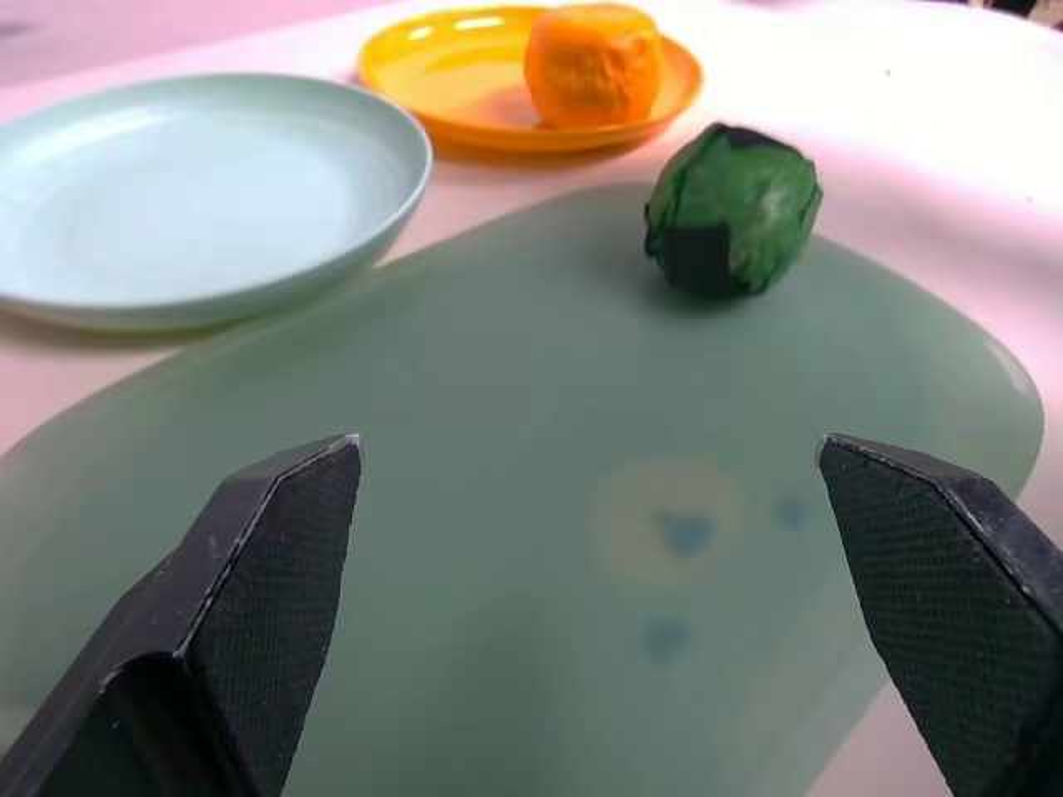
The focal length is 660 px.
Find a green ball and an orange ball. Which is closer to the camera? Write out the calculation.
Green ball: at (731, 206), depth ≈ 21.5 cm
Orange ball: at (597, 63), depth ≈ 31.2 cm
Depths: 21.5 < 31.2
Answer: green ball
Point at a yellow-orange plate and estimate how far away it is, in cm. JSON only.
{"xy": [467, 68], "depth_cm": 40.2}
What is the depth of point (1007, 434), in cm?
20.3
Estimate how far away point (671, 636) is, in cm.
15.4
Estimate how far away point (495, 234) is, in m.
0.275
